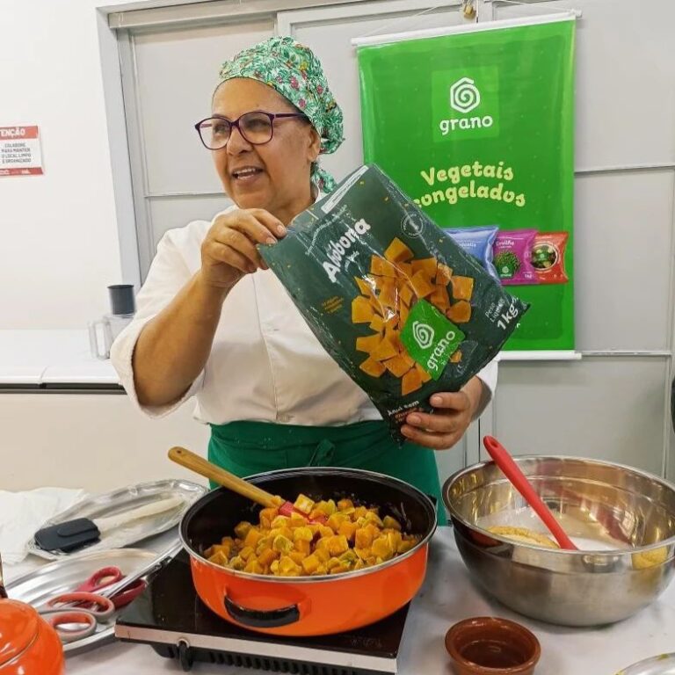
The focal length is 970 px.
Query: What's the camera depth reading for the red silicone spatula at x=234, y=482, in cm? Leave out the unit.
Result: 122
Query: From this vantage point, how far off is the woman, in cm? Leave out the unit.
Result: 150
Query: How long would the eyeglasses be if I held it up to a ruler, in cm? Leave out the unit.
Result: 15
Query: Give me the depth of the white chef coat. Use cm. Leave out the unit.
Result: 148
Query: What's the distance to the metal tray at x=127, y=504 from the camera position, in cm? Leave out the unit.
Result: 152
